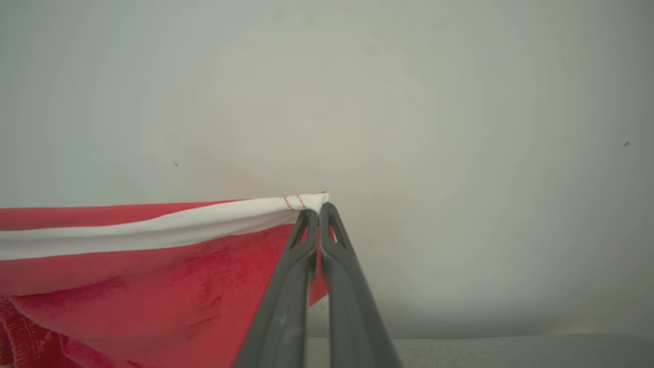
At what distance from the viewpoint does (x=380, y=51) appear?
0.266 meters

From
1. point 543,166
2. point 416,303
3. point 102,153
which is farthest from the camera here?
point 416,303

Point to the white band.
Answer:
[153, 227]

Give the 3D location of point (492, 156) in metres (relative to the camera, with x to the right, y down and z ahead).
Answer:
(0.190, -0.030, 0.283)

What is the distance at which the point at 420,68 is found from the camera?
26.0 cm

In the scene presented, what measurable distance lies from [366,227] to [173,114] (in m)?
0.296

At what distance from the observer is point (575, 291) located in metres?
0.362

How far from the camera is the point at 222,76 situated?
29.5 cm

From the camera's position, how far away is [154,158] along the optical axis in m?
0.357

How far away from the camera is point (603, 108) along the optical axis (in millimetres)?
243

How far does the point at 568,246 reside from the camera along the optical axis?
326 millimetres

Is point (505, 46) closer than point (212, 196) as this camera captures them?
Yes

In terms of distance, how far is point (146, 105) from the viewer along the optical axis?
0.321 m

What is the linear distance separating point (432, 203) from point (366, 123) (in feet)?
0.446

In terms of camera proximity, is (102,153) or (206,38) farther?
(102,153)

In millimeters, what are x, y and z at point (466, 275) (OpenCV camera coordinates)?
(213, 141, 379)

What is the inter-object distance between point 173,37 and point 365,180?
28.6 centimetres

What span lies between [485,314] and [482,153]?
30.7 cm
